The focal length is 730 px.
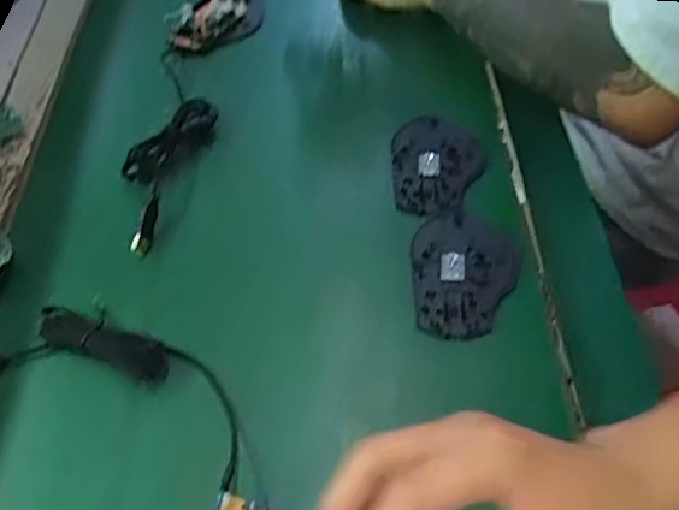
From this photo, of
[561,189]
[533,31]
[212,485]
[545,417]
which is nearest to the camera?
[212,485]

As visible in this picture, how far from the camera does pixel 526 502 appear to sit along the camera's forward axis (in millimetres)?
287

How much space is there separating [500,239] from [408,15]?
313 mm

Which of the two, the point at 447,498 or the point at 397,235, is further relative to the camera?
the point at 397,235

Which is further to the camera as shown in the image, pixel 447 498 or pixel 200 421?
pixel 200 421

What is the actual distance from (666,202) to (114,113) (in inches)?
21.78

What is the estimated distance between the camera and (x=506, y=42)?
655 millimetres

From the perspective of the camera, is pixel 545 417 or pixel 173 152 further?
pixel 173 152

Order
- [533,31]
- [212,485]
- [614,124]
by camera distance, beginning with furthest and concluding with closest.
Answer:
[614,124]
[533,31]
[212,485]

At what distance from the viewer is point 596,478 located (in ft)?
0.977

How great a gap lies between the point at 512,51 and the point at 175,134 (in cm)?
31.0

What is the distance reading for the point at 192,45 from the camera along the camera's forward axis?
78.2cm

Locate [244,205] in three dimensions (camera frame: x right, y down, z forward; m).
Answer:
(-0.082, -0.043, 0.635)

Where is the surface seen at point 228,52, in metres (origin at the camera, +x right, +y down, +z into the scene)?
(-0.121, -0.220, 0.794)

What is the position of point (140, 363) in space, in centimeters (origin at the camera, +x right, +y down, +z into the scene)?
(-13.5, 7.4, 49.4)

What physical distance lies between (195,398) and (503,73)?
16.78 inches

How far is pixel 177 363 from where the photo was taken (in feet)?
1.652

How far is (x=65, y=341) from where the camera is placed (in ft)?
1.696

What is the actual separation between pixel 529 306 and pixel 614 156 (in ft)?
1.021

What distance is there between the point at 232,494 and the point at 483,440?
0.642 feet

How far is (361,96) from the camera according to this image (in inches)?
28.82

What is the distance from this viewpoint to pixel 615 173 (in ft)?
2.574

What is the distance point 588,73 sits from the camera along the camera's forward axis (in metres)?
0.550
